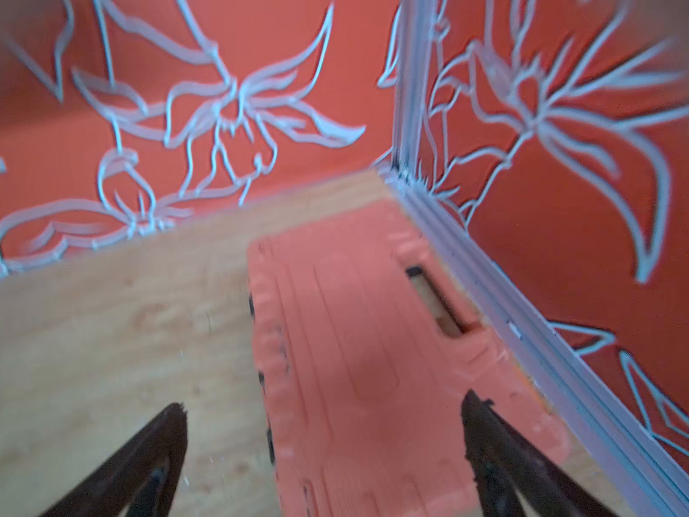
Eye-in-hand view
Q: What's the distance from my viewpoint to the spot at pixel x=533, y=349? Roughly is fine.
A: approximately 0.32 m
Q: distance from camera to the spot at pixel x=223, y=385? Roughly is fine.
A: approximately 0.28 m
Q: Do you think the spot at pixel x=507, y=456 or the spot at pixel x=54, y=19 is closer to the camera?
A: the spot at pixel x=507, y=456
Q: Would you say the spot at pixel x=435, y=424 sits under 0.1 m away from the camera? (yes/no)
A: no
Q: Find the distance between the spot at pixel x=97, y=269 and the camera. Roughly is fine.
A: approximately 0.39 m
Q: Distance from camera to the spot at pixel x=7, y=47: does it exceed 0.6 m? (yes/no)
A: no
